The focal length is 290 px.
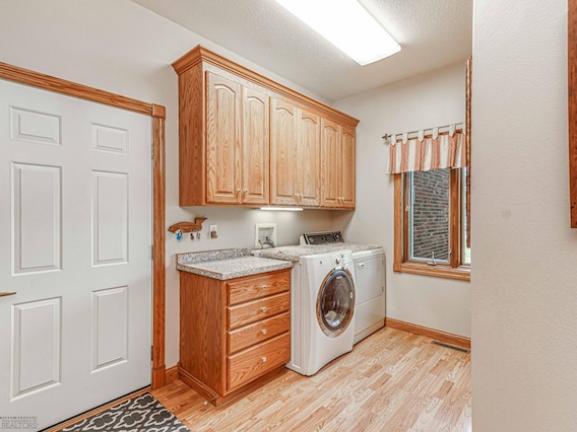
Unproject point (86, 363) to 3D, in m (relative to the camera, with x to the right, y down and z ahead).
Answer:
(-1.31, 0.96, 1.98)

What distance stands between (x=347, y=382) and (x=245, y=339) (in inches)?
34.7

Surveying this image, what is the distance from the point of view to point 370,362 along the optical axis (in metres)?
2.54

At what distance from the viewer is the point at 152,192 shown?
88.7 inches

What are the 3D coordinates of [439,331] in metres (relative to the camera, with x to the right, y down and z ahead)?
(1.57, 1.19, 2.95)

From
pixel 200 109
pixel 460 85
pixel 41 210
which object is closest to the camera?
pixel 41 210

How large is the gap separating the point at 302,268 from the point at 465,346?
186 centimetres

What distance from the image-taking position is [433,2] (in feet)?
6.64

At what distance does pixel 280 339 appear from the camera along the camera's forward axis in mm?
2352

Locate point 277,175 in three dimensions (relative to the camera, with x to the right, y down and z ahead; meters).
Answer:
(-0.09, -0.37, 2.70)

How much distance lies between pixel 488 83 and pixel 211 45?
2418 millimetres

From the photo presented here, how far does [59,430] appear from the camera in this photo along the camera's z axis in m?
1.82

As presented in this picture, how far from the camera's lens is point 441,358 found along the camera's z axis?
2579mm

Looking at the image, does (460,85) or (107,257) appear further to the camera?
(460,85)

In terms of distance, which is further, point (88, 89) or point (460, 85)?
point (460, 85)

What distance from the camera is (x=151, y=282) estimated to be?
2.26 metres

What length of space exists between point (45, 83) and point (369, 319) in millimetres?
3224

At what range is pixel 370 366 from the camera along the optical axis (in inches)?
97.3

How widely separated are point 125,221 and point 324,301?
1654 millimetres

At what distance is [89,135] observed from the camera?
6.54ft

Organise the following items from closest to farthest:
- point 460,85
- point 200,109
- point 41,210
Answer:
point 41,210, point 200,109, point 460,85

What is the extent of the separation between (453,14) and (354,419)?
9.64ft

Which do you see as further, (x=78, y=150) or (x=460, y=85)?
(x=460, y=85)
